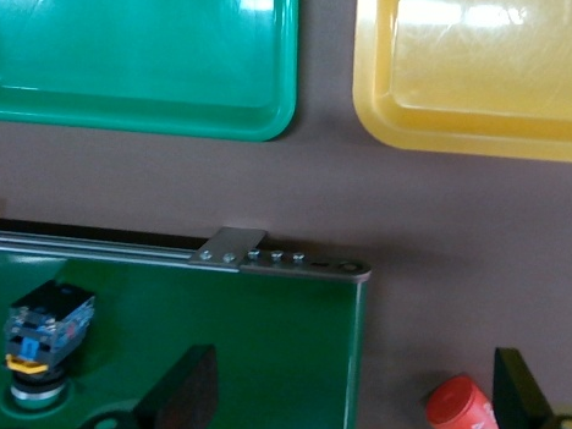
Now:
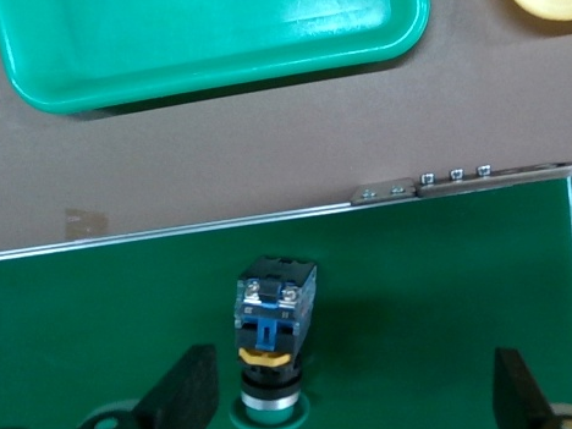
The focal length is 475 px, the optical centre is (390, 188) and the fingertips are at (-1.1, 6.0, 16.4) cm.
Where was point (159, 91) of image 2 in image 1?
[52, 119]
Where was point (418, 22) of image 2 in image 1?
[281, 120]
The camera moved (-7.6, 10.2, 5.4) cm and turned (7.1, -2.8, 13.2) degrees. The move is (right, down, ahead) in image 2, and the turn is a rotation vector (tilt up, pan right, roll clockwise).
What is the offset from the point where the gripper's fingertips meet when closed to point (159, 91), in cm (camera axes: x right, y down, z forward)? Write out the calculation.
Same point in image 1: (52, 119)
Lens distortion: small
Corrected for the turn = (52, 119) rotated by (-7.1, 2.8, -13.2) degrees = (86, 253)
Shift in y = 253 - 91 = 162 px
Pixels from centre = 253 - 188 = 65 px
Depth = (focal length * move down - pixels from centre * move ahead) / shift = (475 * 10.2 - 65 * 5.4) / 162 = (4845 - 351) / 162 = 4494 / 162 = 27.7 cm
Right of the camera = (x - centre x) * depth / focal length = (159 - 390) * 27.7 / 475 = -13.5 cm
Down from the camera = (y - centre y) * depth / focal length = (91 - 188) * 27.7 / 475 = -5.7 cm
From the fingertips = (right, down, depth) - fingertips = (-13.5, -5.7, 27.7) - (-1.1, 6.0, 16.4) = (-12.4, -11.7, 11.3) cm
Would closing now pinch that exact spot? no
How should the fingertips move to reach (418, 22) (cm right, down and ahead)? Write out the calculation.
Same point in image 1: (281, 120)
Lens distortion: small
Corrected for the turn = (281, 120) rotated by (-7.1, 2.8, -13.2) degrees = (300, 203)
Shift in y = 203 - 22 = 181 px
Pixels from centre = 203 - 188 = 15 px
Depth = (focal length * move down - pixels from centre * move ahead) / shift = (475 * 10.2 - 15 * 5.4) / 181 = (4845 - 81) / 181 = 4764 / 181 = 26.3 cm
Right of the camera = (x - centre x) * depth / focal length = (418 - 390) * 26.3 / 475 = 1.6 cm
Down from the camera = (y - centre y) * depth / focal length = (22 - 188) * 26.3 / 475 = -9.2 cm
From the fingertips = (right, down, depth) - fingertips = (1.6, -9.2, 26.3) - (-1.1, 6.0, 16.4) = (2.7, -15.2, 9.9) cm
Would closing now pinch that exact spot? no
